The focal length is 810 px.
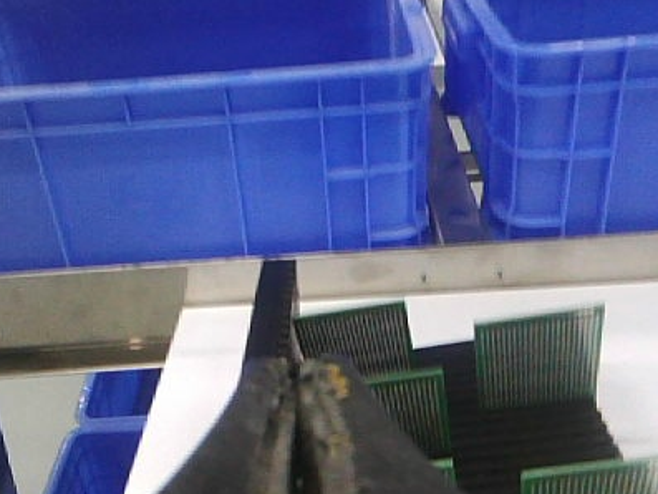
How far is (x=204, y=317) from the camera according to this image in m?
0.613

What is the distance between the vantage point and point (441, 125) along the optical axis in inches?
31.53

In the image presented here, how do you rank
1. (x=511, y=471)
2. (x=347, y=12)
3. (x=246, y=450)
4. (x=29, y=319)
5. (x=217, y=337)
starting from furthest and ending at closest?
(x=347, y=12), (x=29, y=319), (x=217, y=337), (x=511, y=471), (x=246, y=450)

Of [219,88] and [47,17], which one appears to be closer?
[219,88]

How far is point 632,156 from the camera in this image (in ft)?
1.920

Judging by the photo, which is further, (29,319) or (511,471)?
(29,319)

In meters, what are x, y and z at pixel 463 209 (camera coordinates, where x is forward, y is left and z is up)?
(0.658, -0.108, 0.030)

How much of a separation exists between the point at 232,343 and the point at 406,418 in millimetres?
212

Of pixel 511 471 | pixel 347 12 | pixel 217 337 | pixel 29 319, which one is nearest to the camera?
pixel 511 471

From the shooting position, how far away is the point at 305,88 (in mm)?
544

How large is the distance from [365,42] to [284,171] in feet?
1.010

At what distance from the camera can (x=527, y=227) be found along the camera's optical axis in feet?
2.022

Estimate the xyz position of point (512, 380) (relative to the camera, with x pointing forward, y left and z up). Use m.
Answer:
(0.430, -0.095, -0.069)

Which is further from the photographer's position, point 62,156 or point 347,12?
point 347,12

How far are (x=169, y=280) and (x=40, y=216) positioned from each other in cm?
10.7

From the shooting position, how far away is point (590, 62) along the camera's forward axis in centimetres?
54.2

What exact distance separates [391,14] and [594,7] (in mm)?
225

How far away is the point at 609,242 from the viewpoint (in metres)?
0.611

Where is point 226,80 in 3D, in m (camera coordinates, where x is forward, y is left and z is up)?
(0.540, 0.069, 0.112)

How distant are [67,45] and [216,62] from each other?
157 mm

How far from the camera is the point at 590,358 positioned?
0.426 meters

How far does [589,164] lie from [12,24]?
1.938ft

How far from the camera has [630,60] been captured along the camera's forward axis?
0.542 metres
